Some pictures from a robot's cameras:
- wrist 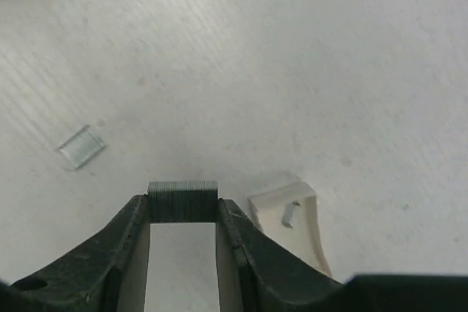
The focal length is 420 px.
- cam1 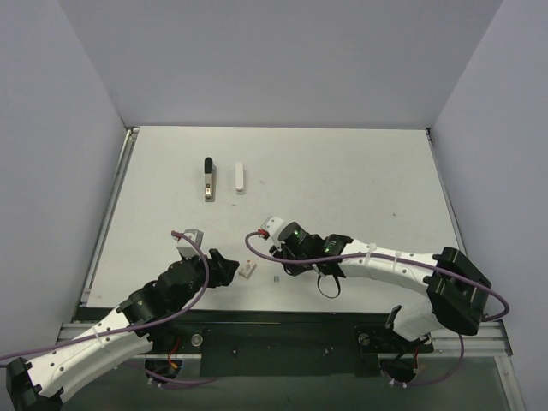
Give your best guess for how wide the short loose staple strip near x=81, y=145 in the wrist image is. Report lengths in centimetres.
1.9
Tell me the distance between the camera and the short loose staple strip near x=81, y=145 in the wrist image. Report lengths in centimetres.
19.7
